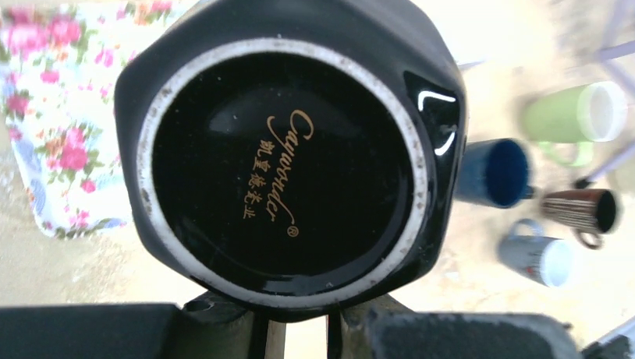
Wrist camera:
Find the distance between the spot at pixel (512, 252) and the camera. (Unit: millimeters)

493 millimetres

How far from the camera would you say the spot at pixel (465, 51) is (millimeters)?

495 millimetres

Tell me by how much the spot at pixel (77, 195) is farther from the camera than the spot at pixel (328, 283). (Unit: millimeters)

266 millimetres

